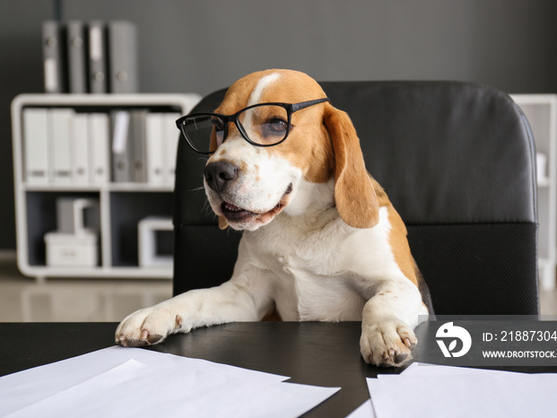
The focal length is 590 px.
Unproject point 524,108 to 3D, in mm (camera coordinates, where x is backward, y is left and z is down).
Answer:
(-3375, -1406, -572)

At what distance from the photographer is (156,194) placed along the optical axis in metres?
3.88

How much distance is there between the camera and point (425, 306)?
3.25ft

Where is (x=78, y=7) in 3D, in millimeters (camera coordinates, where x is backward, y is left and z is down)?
(-3864, 1314, -1323)

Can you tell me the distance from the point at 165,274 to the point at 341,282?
2610 millimetres

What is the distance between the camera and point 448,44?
3.68 metres

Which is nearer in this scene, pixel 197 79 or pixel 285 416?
pixel 285 416

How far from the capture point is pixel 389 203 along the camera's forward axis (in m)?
1.07

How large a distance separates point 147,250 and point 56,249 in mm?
554

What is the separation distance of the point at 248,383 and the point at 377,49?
11.3 ft

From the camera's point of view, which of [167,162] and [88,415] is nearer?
[88,415]

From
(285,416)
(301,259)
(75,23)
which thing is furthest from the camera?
(75,23)

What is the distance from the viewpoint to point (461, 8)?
3.65 m

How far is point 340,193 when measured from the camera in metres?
0.91

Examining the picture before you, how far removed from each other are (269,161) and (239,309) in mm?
244

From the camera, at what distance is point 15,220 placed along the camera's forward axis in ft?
13.1

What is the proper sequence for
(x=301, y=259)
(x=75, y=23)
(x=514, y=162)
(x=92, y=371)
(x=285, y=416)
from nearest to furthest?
1. (x=285, y=416)
2. (x=92, y=371)
3. (x=301, y=259)
4. (x=514, y=162)
5. (x=75, y=23)

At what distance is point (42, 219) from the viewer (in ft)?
12.3

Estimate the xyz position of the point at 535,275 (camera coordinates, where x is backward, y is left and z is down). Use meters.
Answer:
(-1.19, -0.52, 0.13)

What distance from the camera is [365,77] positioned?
148 inches

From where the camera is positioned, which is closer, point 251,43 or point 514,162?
point 514,162

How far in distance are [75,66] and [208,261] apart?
263 cm

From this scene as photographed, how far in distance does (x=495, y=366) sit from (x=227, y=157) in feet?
1.47
